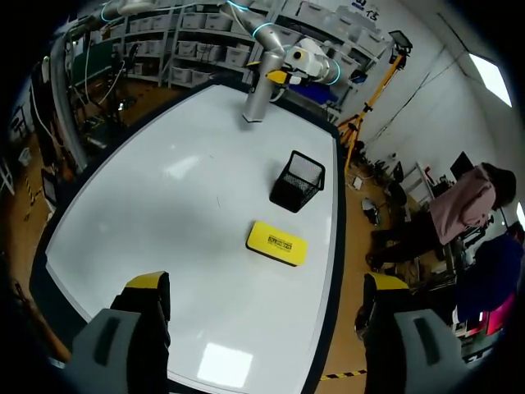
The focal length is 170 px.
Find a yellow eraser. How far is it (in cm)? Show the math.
Location: (268, 241)
Edges: (272, 258), (283, 232)
Size in pixels = sqrt((283 - 272)^2 + (258 - 232)^2) = 28 px
Physical size: about 5.2 cm
Depth = focal length * physical size / size in pixels = 170 * 5.2 / 28 = 31.6 cm
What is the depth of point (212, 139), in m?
0.422
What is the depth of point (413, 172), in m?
2.257
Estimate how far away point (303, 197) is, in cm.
33.8
